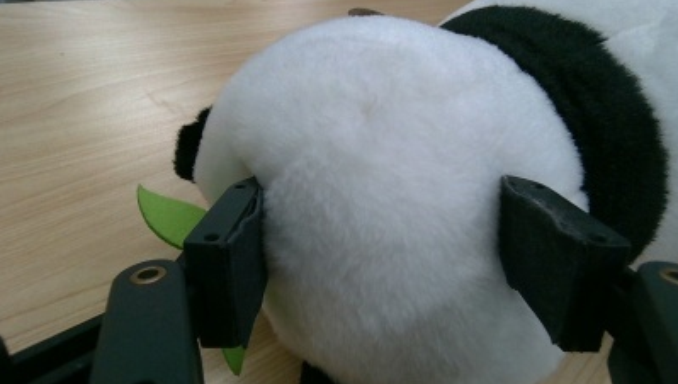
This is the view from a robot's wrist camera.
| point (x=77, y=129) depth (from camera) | 206 mm |
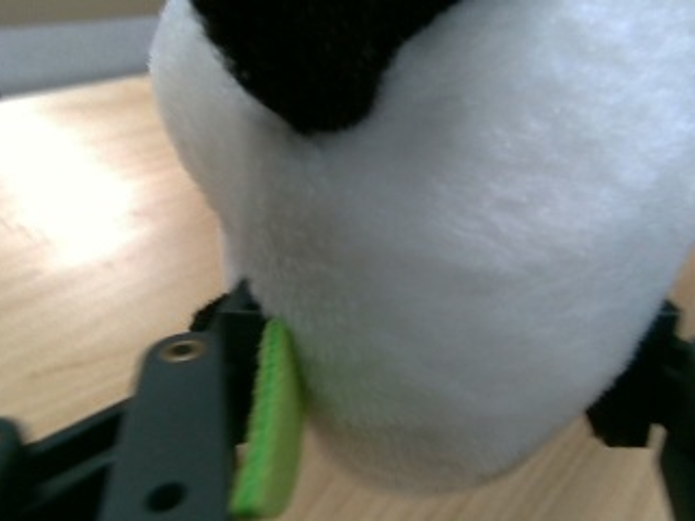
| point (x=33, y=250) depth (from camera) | 244 mm |
